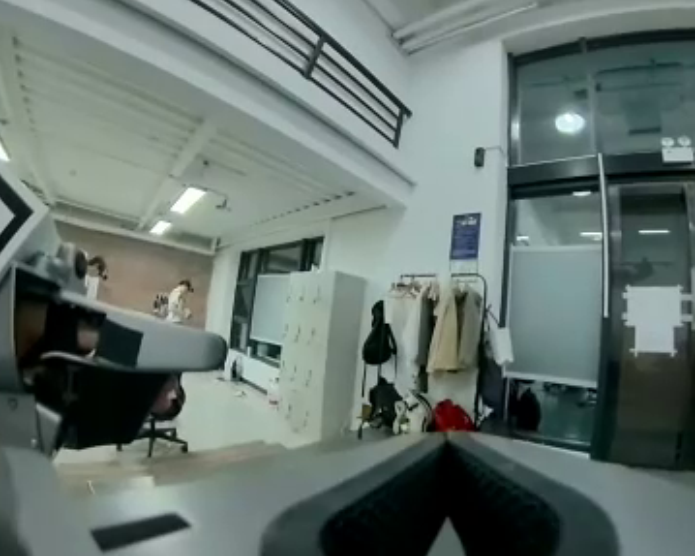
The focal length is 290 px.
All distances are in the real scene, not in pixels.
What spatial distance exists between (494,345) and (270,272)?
4.942 meters

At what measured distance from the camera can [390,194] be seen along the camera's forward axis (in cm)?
300.2

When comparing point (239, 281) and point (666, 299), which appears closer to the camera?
point (666, 299)

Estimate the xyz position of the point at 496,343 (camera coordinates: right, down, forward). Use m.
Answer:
(1.085, 0.502, 1.936)

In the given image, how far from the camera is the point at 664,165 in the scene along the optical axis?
1.452 meters

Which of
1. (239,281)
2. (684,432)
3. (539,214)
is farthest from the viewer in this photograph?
(239,281)

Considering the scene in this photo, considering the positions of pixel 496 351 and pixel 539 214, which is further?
pixel 539 214

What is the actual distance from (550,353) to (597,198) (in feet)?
5.128

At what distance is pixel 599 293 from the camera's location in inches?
73.62

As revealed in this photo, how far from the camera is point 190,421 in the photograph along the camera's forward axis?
3.235 meters

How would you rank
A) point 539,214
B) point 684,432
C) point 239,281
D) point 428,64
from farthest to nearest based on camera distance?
point 239,281 > point 428,64 > point 539,214 > point 684,432

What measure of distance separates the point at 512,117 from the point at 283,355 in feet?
12.987

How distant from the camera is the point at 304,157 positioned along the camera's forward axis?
8.255 ft

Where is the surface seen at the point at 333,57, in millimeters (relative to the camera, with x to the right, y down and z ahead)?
(-288, -2353, 2828)

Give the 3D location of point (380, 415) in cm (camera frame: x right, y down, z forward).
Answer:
(24.3, 122.5, 247.1)

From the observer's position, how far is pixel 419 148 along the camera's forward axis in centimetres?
329.7

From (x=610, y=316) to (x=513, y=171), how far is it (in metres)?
1.758

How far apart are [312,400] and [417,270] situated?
70.68 inches

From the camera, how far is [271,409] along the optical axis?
3.818 metres

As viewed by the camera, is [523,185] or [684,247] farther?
[523,185]

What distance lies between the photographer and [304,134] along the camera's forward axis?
2.328 m

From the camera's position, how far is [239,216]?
17.952 feet

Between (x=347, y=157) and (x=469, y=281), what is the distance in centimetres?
156.8
